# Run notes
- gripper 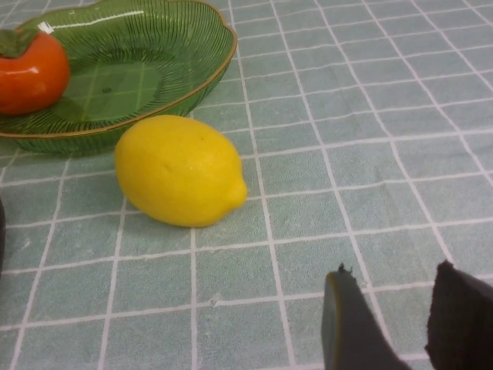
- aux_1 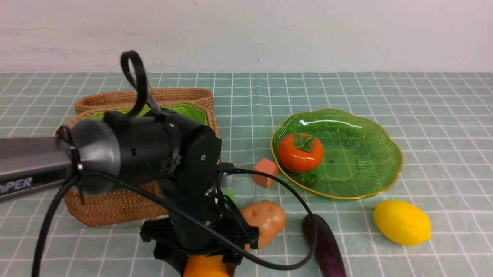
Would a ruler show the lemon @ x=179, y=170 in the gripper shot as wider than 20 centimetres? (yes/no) no
